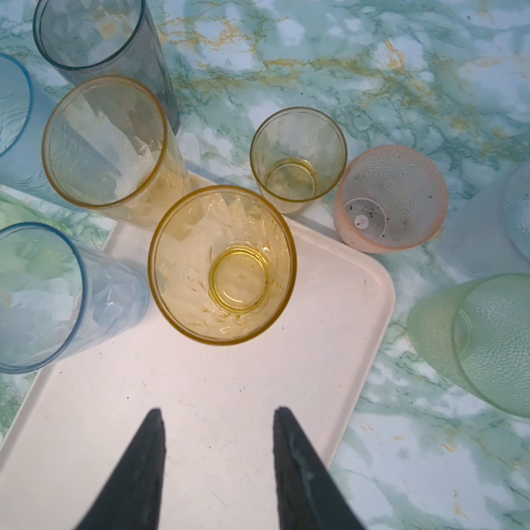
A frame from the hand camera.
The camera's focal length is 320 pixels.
(1) Sweeping across the picture rightward, which of the tall amber tumbler at (223, 265) or the smoky grey tumbler at (90, 19) gets touched first?
Solution: the smoky grey tumbler
(2) Would it be a mistake to describe the pale green pebbled tumbler at (525, 345) as being to the right of the tall amber tumbler at (223, 265) in this photo?
Solution: no
(3) If a vertical line swept across the image from right to left, which would it hit last: the pale green pebbled tumbler at (525, 345) or the smoky grey tumbler at (90, 19)?
Solution: the smoky grey tumbler
(4) If a scanner read this picture from top to bottom, which of the smoky grey tumbler at (90, 19) or the tall amber tumbler at (223, 265) would get scanned last?
Solution: the tall amber tumbler
(5) If the camera moved only as far as the pale green pebbled tumbler at (525, 345) is away, would it still fall short of the tall amber tumbler at (223, 265)?
Solution: yes
